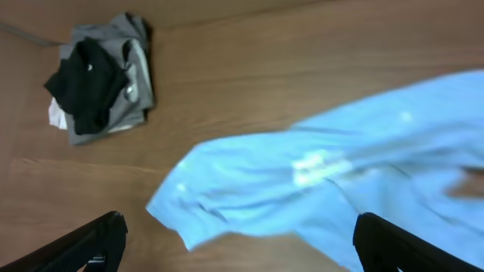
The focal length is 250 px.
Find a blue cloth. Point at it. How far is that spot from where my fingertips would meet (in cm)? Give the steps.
Where the fingertips would meet: at (239, 224), depth ≈ 9.5 cm
Blue cloth: at (373, 158), depth ≈ 42.4 cm
Ahead = object depth - fingertip depth = 42.4 - 9.5 = 32.9 cm
Right of the fingertips ≈ 23.3 cm
Down from the fingertips ≈ 0.6 cm
Total distance = √(ahead² + right² + down²) = √(32.9² + 23.3² + 0.6²) = 40.3 cm
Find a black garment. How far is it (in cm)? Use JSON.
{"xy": [88, 81], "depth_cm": 56.9}
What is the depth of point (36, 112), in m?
0.76
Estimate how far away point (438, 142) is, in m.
0.40
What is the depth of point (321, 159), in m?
0.45
